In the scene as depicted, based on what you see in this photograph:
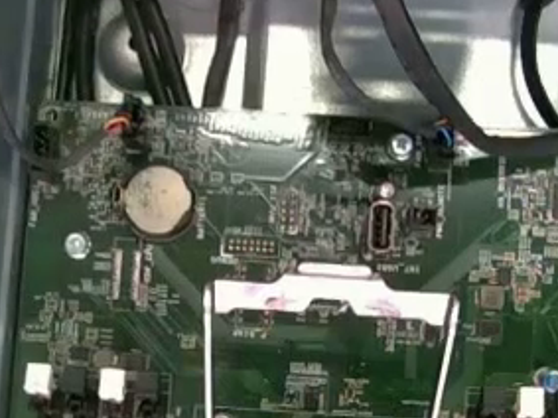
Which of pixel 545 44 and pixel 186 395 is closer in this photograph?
pixel 186 395

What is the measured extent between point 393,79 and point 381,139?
2.8 centimetres

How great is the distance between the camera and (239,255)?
0.766 ft

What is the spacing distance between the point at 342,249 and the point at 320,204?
0.015m

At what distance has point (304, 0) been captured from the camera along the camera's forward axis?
26.4 cm

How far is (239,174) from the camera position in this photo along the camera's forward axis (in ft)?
0.783

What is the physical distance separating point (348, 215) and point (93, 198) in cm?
7.6

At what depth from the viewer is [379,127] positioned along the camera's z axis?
9.49 inches

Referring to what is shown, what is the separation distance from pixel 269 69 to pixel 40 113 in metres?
0.073

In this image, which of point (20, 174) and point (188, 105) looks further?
point (188, 105)

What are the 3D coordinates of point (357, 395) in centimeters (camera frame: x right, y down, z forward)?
(2.3, 5.4, 22.5)

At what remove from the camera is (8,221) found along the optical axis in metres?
0.228

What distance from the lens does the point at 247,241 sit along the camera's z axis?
0.234 metres

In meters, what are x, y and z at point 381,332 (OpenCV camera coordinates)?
(0.030, 0.036, 0.229)

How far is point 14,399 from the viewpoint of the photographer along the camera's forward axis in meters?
0.223

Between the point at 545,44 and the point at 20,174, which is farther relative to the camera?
the point at 545,44

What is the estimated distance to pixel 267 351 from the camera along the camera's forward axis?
0.746 ft
